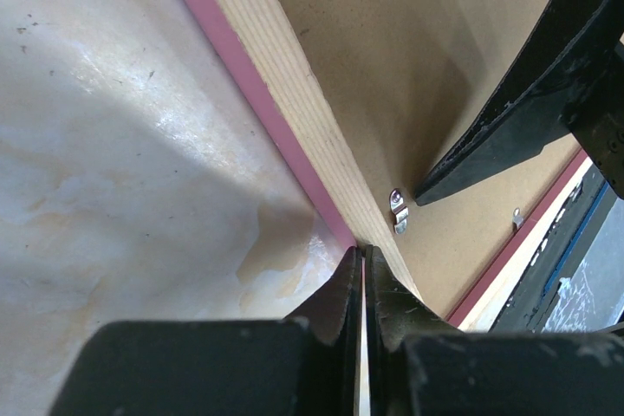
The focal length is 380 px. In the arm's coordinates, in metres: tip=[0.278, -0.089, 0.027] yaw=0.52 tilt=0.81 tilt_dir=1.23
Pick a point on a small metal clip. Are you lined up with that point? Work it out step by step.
Small metal clip: pixel (399, 210)
Going straight down, the gripper lands at: (336, 239)
Gap right in the image ≈ 0.031 m
Gap up in the image ≈ 0.009 m
Image right, in the arm's axes = (cos(yaw), sin(yaw)) = (cos(0.52), sin(0.52)) = (0.868, 0.497)
Image up, in the arm's axes = (-sin(yaw), cos(yaw)) = (-0.497, 0.868)
Move = gap right · image right + gap up · image up = 0.031 · (0.868, 0.497) + 0.009 · (-0.497, 0.868) = (0.022, 0.023) m
Goal = tip + move = (0.278, -0.089) + (0.022, 0.023) = (0.300, -0.066) m
Distance to move = √(0.022² + 0.023²) = 0.032 m
Lined up (within 0.02 m)? 0.032 ≥ 0.02, so no
